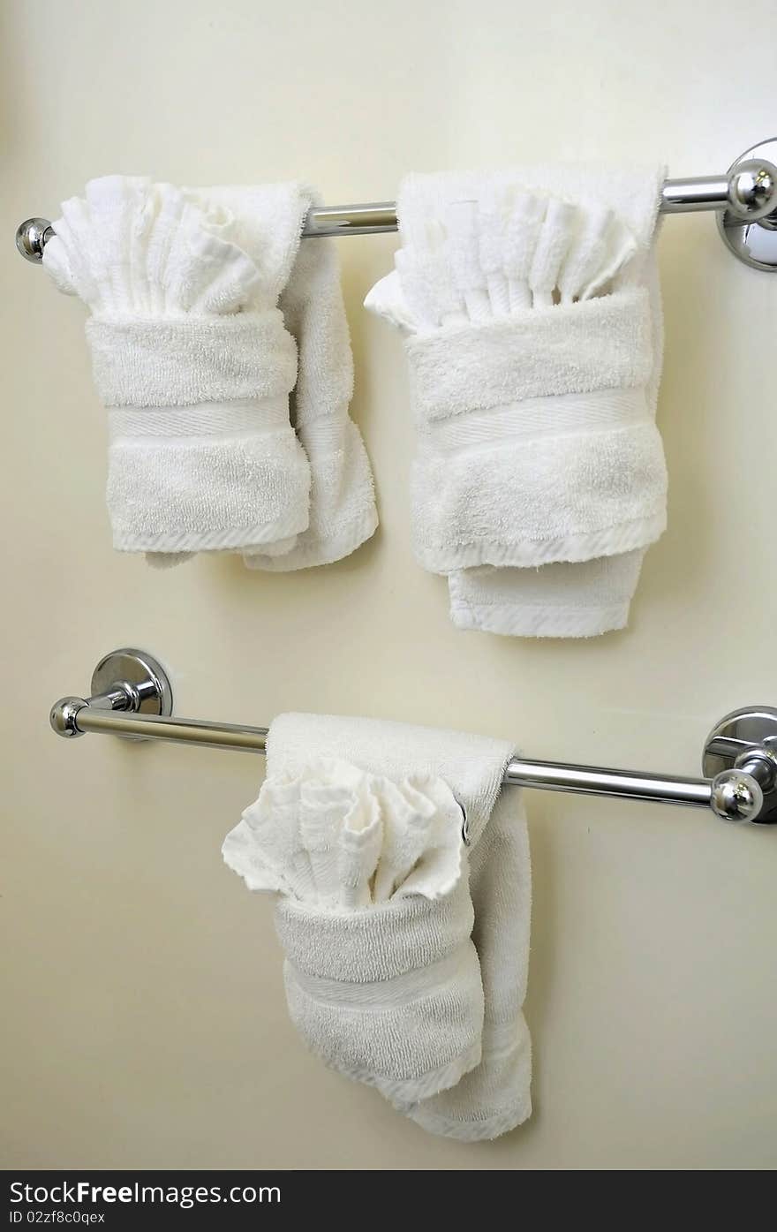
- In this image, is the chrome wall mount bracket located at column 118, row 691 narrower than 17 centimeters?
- Yes.
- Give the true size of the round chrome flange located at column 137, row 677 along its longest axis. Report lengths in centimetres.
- 6 centimeters.
